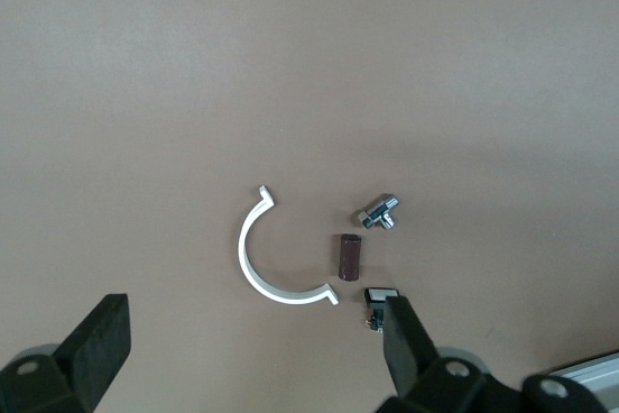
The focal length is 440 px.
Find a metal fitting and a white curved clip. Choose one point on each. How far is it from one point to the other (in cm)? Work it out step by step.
Metal fitting: at (376, 213), depth ≈ 60.9 cm
White curved clip: at (294, 297), depth ≈ 63.3 cm
Difference in the image plane ≈ 17.0 cm
Depth difference = 63.3 - 60.9 = 2.4 cm
Total distance = √(difference in the image plane² + depth difference²) = √(17.0² + 2.4²) = 17.2 cm
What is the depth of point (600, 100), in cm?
60.5
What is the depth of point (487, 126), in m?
0.609
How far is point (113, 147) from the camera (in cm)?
61.0
